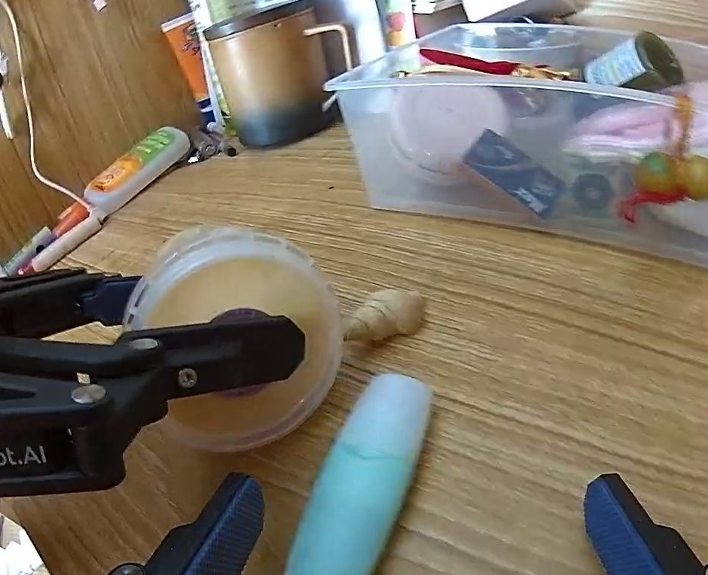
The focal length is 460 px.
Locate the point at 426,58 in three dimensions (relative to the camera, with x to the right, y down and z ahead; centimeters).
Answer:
(3.9, -14.2, 25.8)

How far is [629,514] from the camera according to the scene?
0.077 metres

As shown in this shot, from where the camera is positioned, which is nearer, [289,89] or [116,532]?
[116,532]

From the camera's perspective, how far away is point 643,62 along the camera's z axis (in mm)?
199

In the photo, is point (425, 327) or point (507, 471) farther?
point (425, 327)

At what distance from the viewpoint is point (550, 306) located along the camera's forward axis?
0.169 m

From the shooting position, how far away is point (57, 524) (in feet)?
0.474

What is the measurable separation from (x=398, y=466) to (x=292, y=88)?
30.8 cm

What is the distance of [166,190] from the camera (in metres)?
0.373

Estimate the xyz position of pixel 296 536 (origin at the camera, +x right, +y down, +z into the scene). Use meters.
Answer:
(-0.018, 0.067, 0.113)

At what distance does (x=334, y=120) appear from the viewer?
0.386m

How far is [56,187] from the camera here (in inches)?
13.57

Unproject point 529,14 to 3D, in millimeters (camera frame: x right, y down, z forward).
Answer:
(130, -229, 314)

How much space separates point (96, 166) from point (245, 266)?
0.380 metres

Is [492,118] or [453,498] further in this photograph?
[492,118]

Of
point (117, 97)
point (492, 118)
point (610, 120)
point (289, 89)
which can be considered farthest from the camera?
point (117, 97)

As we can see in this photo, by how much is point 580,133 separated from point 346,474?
0.485 feet

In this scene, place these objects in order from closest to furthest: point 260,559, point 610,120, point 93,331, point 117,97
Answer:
1. point 260,559
2. point 610,120
3. point 93,331
4. point 117,97

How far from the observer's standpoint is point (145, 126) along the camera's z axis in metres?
0.438

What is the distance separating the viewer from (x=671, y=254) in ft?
0.548

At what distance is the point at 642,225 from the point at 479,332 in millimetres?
86

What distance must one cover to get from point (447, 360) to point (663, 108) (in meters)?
0.123

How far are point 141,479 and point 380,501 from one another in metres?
0.098
